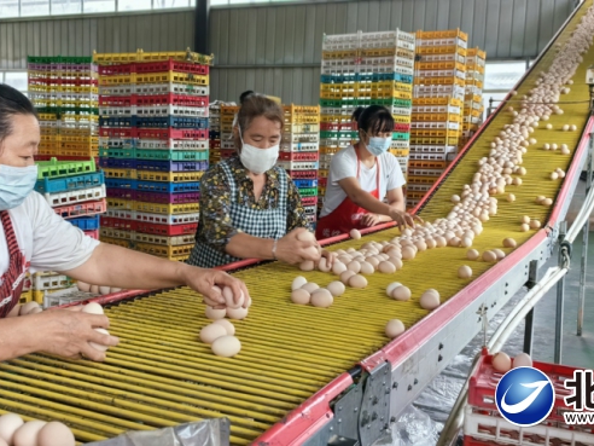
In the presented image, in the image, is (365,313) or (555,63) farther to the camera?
(555,63)

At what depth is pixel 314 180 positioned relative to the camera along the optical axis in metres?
9.32

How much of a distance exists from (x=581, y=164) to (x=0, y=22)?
18080 mm

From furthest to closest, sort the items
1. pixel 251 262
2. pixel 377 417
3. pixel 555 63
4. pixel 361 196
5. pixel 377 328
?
pixel 555 63, pixel 361 196, pixel 251 262, pixel 377 328, pixel 377 417

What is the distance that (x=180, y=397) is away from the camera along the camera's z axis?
4.61ft

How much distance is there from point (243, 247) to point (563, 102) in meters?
5.38

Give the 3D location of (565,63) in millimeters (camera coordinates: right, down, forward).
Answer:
(3383, -2015, 8836)

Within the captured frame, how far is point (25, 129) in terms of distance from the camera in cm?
168

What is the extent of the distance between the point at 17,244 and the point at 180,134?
5.33 meters

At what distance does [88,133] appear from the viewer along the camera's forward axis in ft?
27.2

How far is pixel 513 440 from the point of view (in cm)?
153

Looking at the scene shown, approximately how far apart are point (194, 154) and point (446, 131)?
369cm

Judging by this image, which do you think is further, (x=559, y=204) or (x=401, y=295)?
(x=559, y=204)

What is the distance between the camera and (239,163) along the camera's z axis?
3130 millimetres

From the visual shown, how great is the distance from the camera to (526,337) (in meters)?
3.51

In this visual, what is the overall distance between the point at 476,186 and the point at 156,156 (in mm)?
3366

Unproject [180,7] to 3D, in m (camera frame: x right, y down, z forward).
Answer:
(-2.98, -5.50, 17.19)

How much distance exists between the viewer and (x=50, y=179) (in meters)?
4.53

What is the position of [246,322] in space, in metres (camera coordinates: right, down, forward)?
(-0.15, 0.30, 2.04)

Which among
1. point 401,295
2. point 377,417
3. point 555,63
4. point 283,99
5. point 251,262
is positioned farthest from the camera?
point 283,99

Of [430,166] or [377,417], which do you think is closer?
[377,417]

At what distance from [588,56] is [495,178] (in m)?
4.47

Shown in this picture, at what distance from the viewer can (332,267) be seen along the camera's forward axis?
281cm
